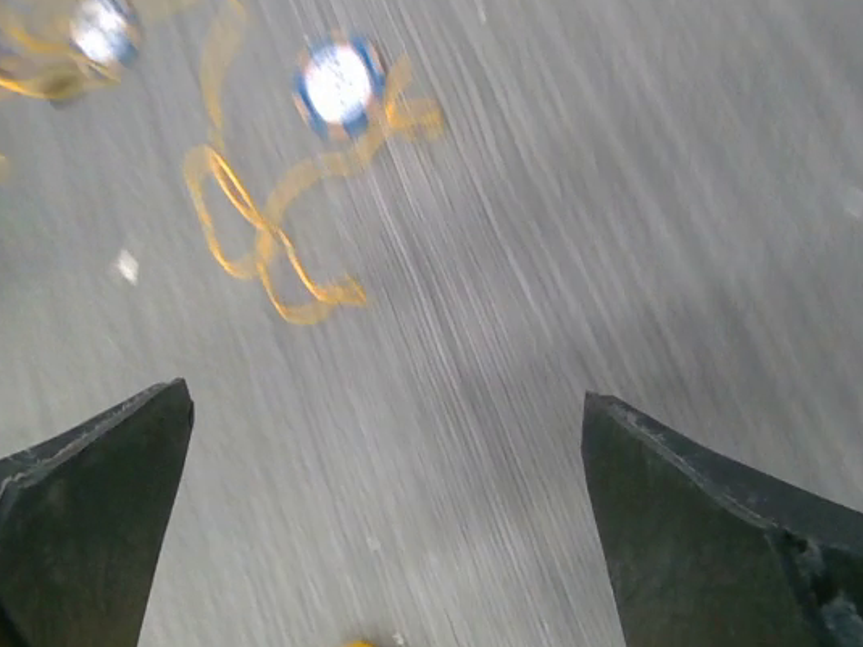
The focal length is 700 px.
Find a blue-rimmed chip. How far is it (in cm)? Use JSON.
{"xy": [342, 78], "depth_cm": 28.9}
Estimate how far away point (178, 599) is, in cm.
28.6
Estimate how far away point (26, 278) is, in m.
0.340
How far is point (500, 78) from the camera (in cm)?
26.7
